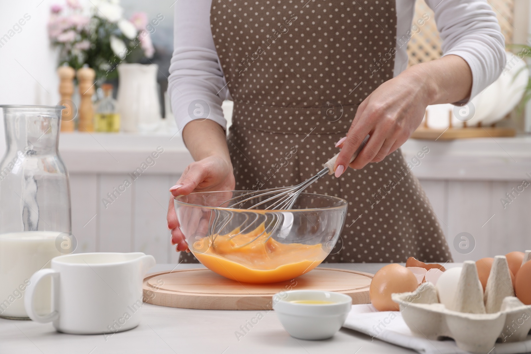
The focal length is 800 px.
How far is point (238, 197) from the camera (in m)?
1.135
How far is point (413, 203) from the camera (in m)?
1.312
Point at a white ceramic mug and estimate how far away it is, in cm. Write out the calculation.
Position in the image: (92, 292)
Edges: (25, 305), (154, 265)
Apparent size = √((154 - 25)² + (305 - 265)²) = 135 px
True size ≈ 14.1 cm
Depth = focal length × true size / apparent size = 800 × 14.1 / 135 = 83.6 cm
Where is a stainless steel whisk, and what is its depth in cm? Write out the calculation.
Position in the image: (269, 204)
Edges: (210, 234), (368, 138)
Apparent size = √((368 - 210)² + (234 - 138)²) = 185 px
True size ≈ 25.4 cm
Depth = focal length × true size / apparent size = 800 × 25.4 / 185 = 109.8 cm
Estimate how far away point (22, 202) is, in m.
0.897
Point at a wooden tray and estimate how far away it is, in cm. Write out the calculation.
Position in the image: (245, 293)
Edges: (144, 292), (369, 284)
Apparent size = √((369 - 144)² + (292 - 284)²) = 225 px
True size ≈ 28.2 cm
Depth = focal length × true size / apparent size = 800 × 28.2 / 225 = 100.3 cm
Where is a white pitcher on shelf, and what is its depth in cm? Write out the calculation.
Position in the image: (138, 98)
Edges: (135, 63), (141, 130)
Apparent size = √((141 - 135)² + (130 - 63)²) = 67 px
True size ≈ 19.9 cm
Depth = focal length × true size / apparent size = 800 × 19.9 / 67 = 237.6 cm
